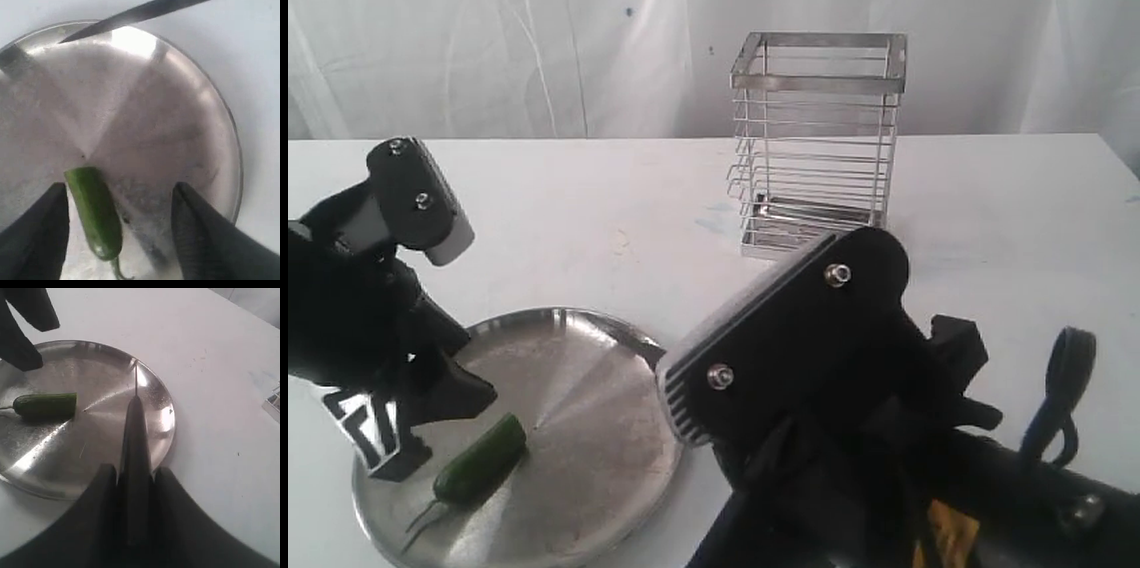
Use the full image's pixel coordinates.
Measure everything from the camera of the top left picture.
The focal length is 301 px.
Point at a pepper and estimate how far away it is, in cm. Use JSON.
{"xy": [95, 212], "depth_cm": 23.4}
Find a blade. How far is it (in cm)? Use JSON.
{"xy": [147, 11], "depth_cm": 29.6}
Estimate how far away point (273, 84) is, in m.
0.265
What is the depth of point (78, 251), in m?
0.253
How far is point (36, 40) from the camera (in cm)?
28.8
